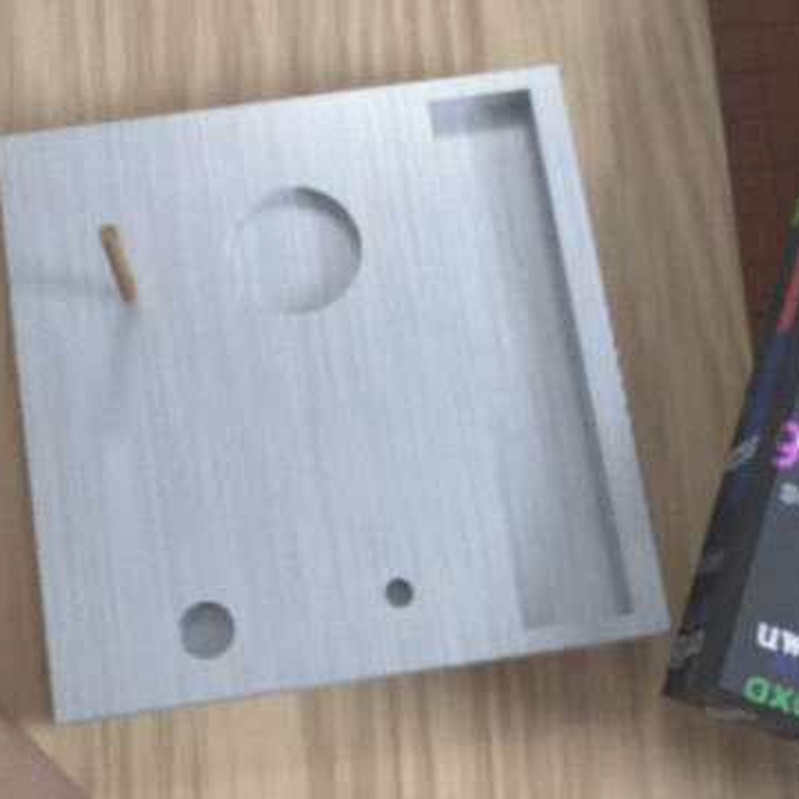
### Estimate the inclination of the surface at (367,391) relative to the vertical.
90°

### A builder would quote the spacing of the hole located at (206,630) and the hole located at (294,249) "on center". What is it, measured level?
9.8 cm

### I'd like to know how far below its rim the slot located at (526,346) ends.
0.9 cm

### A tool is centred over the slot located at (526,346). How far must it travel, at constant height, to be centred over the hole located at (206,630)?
10.6 cm

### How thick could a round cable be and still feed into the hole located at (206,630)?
1.4 cm

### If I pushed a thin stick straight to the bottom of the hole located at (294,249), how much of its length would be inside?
0.5 cm

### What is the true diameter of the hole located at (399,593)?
0.7 cm

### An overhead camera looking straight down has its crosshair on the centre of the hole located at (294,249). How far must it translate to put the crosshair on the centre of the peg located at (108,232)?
4.3 cm

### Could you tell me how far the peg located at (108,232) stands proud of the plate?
4.5 cm

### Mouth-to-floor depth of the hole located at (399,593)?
1.2 cm

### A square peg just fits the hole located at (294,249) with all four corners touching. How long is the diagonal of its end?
3.5 cm

